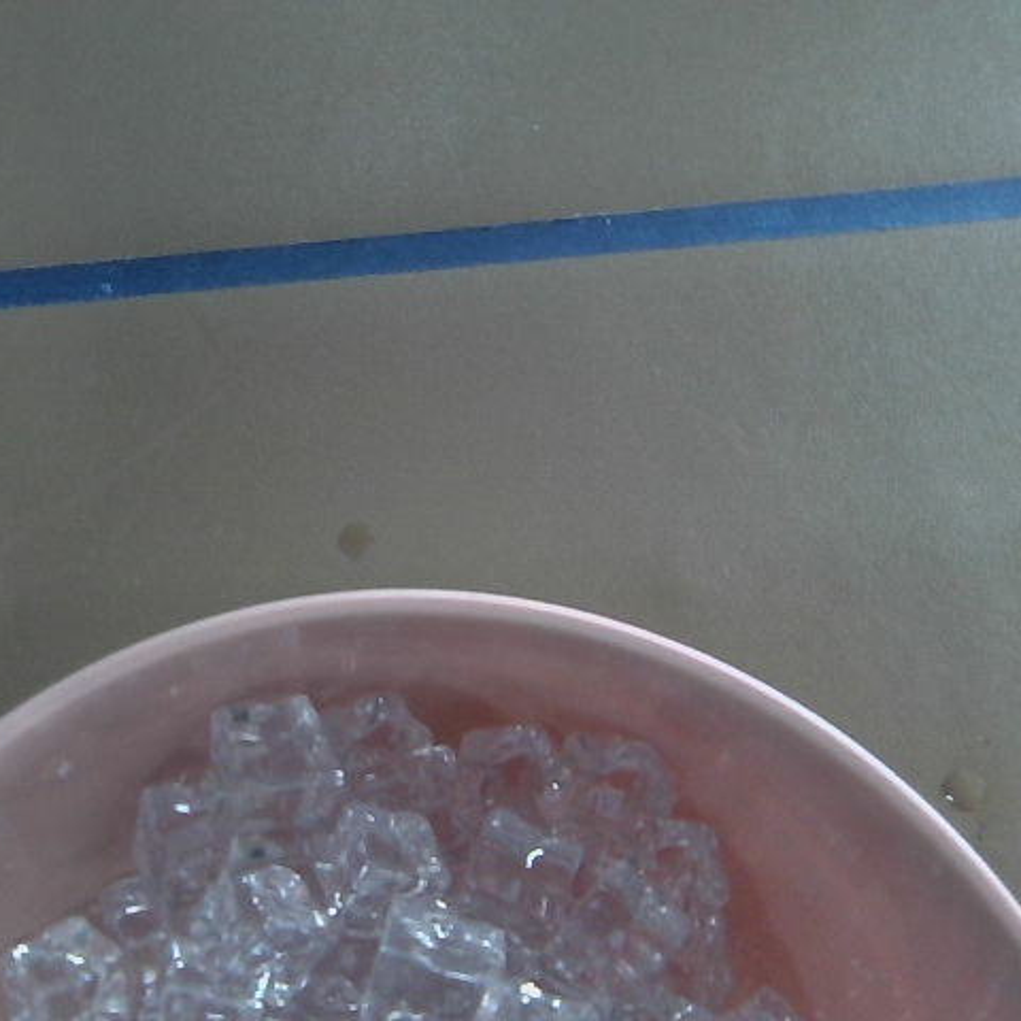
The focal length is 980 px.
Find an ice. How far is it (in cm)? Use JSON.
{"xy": [64, 977], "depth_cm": 19.2}
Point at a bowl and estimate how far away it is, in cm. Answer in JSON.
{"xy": [868, 913], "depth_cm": 16.4}
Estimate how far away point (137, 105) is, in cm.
26.1
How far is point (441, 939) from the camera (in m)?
0.19
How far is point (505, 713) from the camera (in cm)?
19.5
